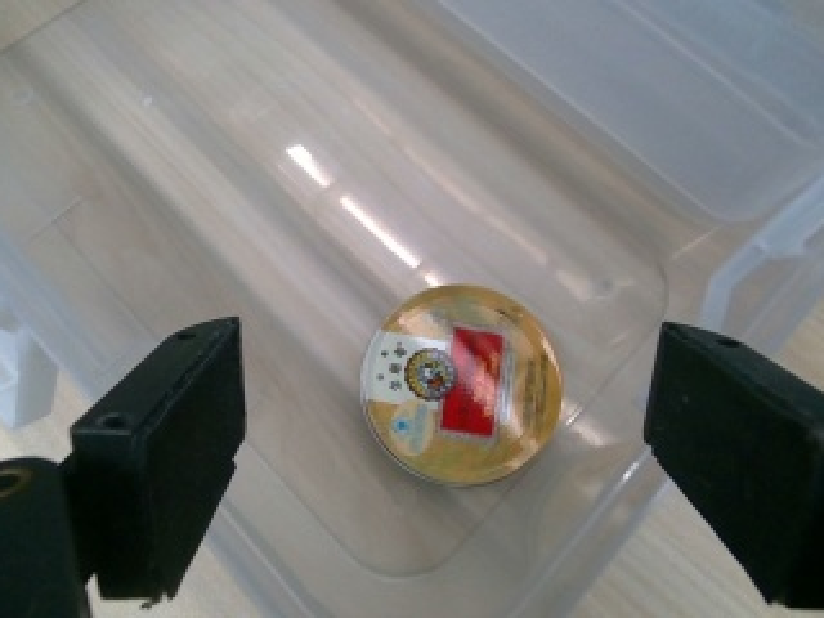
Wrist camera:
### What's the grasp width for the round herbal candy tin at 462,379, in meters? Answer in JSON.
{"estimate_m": 0.070}

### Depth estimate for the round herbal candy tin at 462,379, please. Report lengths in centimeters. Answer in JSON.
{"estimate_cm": 20.0}

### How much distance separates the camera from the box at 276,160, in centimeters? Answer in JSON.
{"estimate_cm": 25.2}

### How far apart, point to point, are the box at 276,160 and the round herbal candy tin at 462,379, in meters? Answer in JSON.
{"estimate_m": 0.131}

